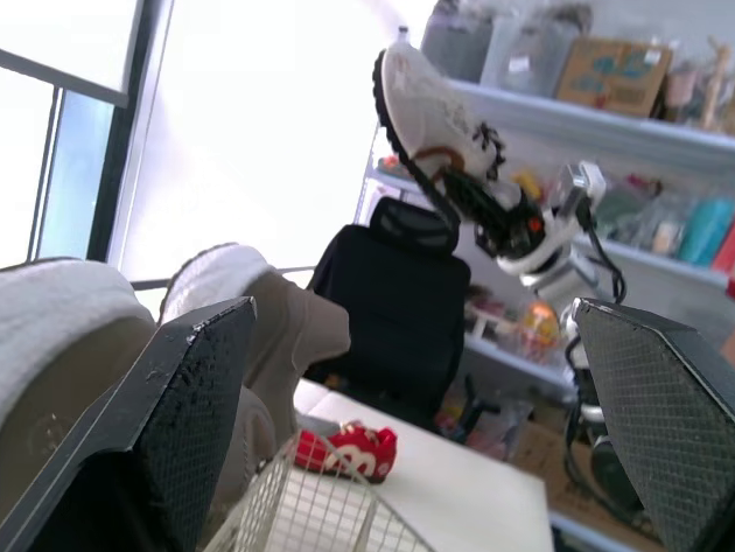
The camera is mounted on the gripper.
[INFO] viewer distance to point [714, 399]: 5.9 cm
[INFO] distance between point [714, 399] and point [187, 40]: 125.3 cm
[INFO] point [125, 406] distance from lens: 6.0 cm
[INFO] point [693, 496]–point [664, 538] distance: 1.2 cm
